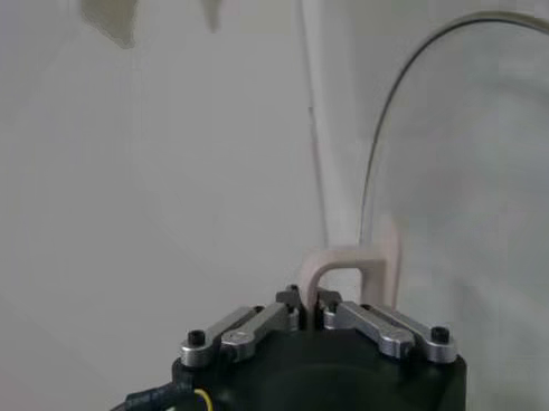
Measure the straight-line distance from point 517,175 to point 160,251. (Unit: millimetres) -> Around 480 millimetres, point to point.
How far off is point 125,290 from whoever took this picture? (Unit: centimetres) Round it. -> About 56 centimetres.
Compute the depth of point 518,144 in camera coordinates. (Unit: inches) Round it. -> 7 inches from the camera.
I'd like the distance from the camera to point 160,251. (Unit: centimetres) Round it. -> 55 centimetres or so.
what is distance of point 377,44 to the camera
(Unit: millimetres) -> I'd say 302 millimetres.
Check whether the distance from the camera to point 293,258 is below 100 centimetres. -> Yep
